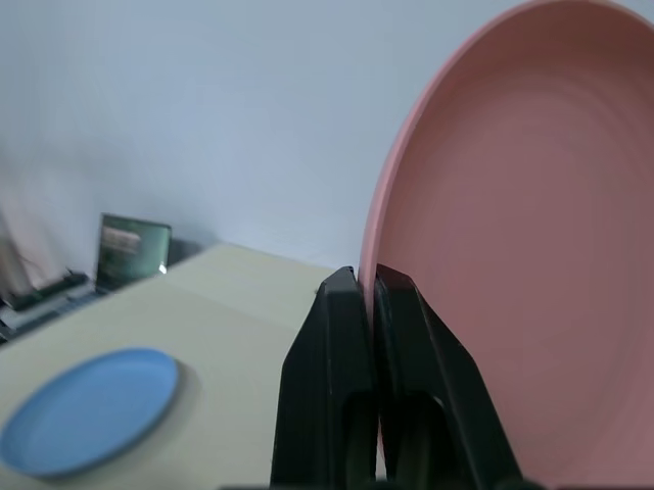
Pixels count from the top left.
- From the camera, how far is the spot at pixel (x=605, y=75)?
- Somewhere near 5.5 in.
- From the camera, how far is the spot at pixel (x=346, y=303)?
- Somewhere near 3.0 in.
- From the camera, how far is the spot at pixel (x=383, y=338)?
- Somewhere near 2.8 in.
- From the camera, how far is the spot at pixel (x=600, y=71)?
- Somewhere near 5.5 in.
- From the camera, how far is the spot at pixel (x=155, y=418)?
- Somewhere near 17.3 in.
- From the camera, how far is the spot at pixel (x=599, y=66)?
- Somewhere near 5.4 in.
